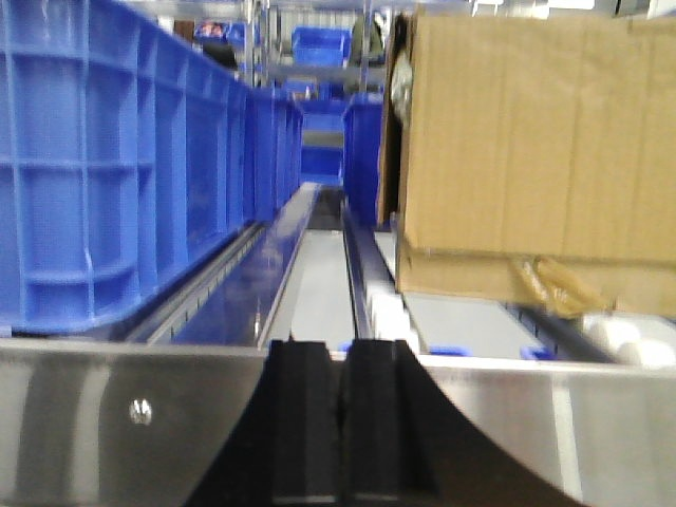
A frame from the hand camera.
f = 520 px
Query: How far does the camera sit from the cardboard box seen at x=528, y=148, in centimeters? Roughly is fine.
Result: The camera is 36 cm from the cardboard box seen at x=528, y=148.
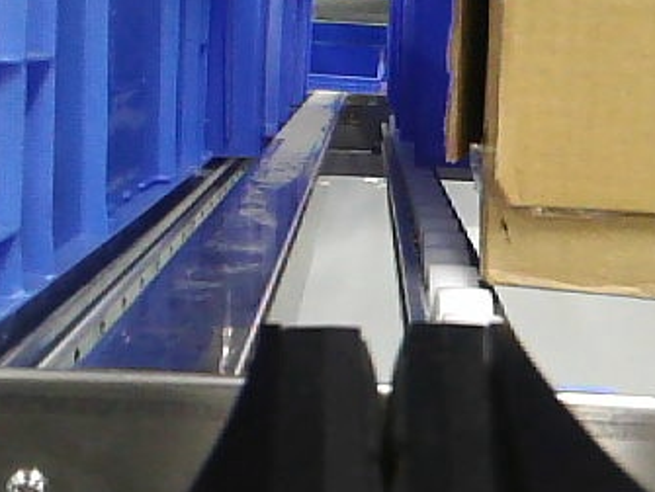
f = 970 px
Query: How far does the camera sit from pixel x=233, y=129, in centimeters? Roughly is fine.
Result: The camera is 75 cm from pixel x=233, y=129.
